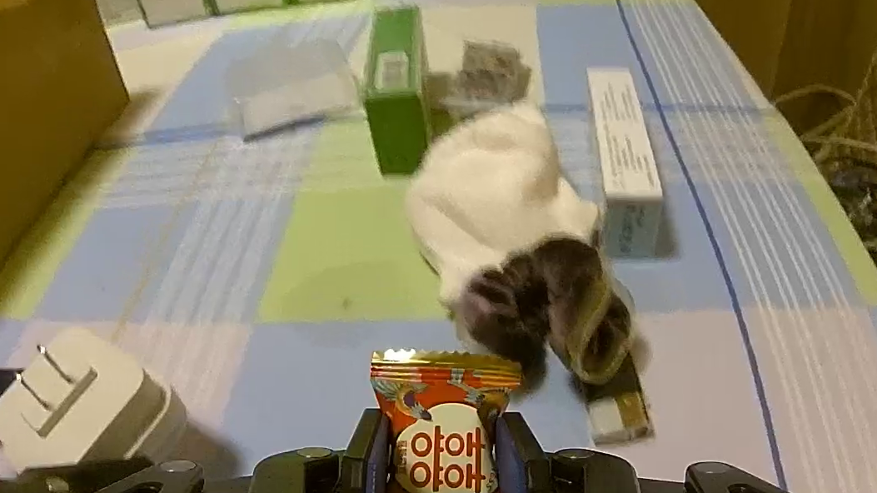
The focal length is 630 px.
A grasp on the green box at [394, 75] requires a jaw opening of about 1.3 inches.
